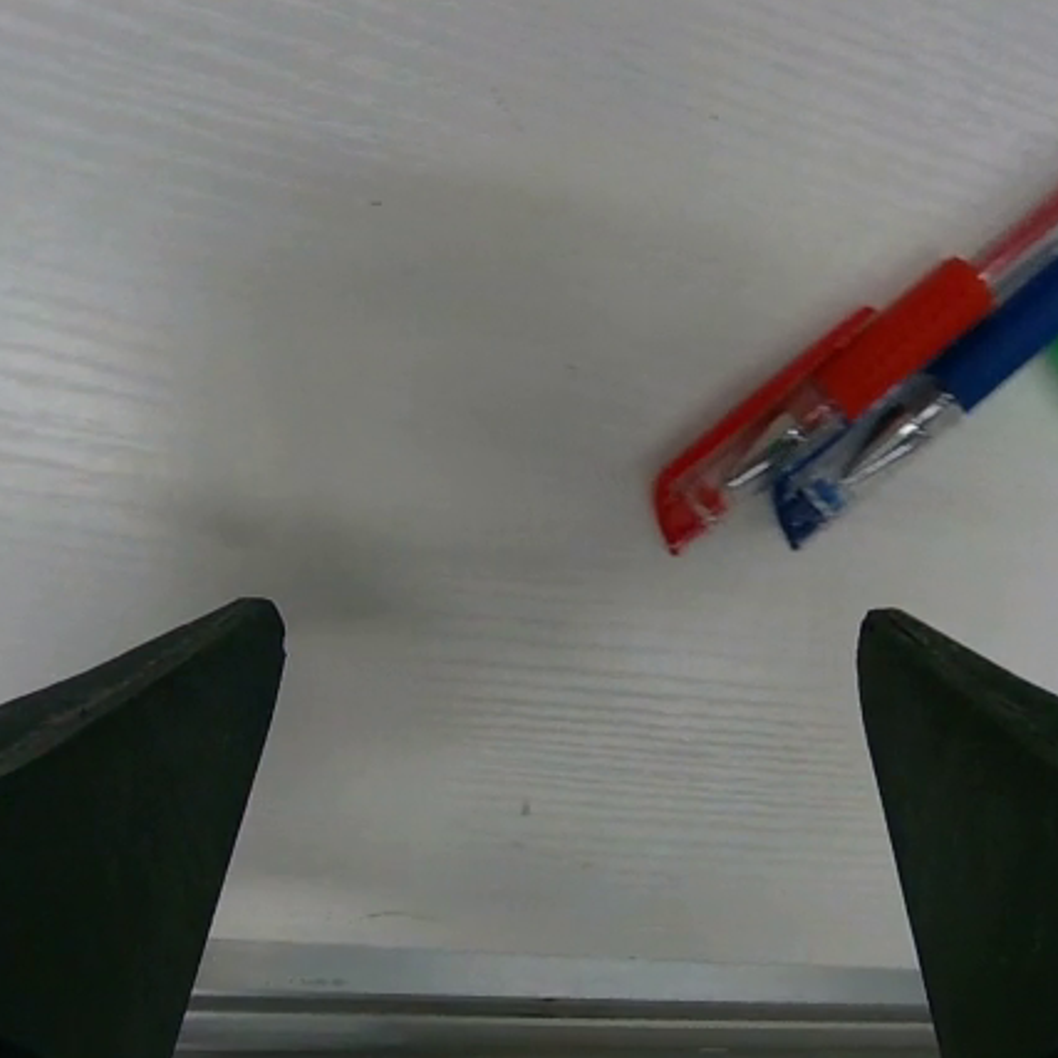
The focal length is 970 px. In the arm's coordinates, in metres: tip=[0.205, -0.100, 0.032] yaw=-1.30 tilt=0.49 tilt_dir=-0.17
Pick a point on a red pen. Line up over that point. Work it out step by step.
Red pen: pixel (856, 377)
Going straight down, the gripper lands at: (541, 560)
Error right in the image: about 0.051 m
Error up in the image: about 0.033 m
Image right, in the arm's axes = (cos(yaw), sin(yaw)) = (cos(-1.30), sin(-1.30)) = (0.267, -0.964)
Image up, in the arm's axes = (-sin(yaw), cos(yaw)) = (0.964, 0.267)
Move = error right * image right + error up * image up = 0.051 * (0.267, -0.964) + 0.033 * (0.964, 0.267) = (0.045, -0.040) m
Target = tip + move = (0.205, -0.100) + (0.045, -0.040) = (0.250, -0.140) m
Distance to move = sqrt(0.045^2 + (-0.040)^2) = 0.060 m
Already lined up (within 0.02 m)? 0.060 >= 0.02, so no
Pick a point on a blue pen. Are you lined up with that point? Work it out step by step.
Blue pen: pixel (1009, 328)
Going straight down, the gripper lands at: (541, 560)
Error right in the image: about 0.075 m
Error up in the image: about 0.039 m
Image right, in the arm's axes = (cos(yaw), sin(yaw)) = (cos(-1.30), sin(-1.30)) = (0.267, -0.964)
Image up, in the arm's axes = (-sin(yaw), cos(yaw)) = (0.964, 0.267)
Move = error right * image right + error up * image up = 0.075 * (0.267, -0.964) + 0.039 * (0.964, 0.267) = (0.058, -0.062) m
Target = tip + move = (0.205, -0.100) + (0.058, -0.062) = (0.263, -0.162) m
Distance to move = sqrt(0.058^2 + (-0.062)^2) = 0.085 m
Lined up (within 0.02 m)? 0.085 >= 0.02, so no
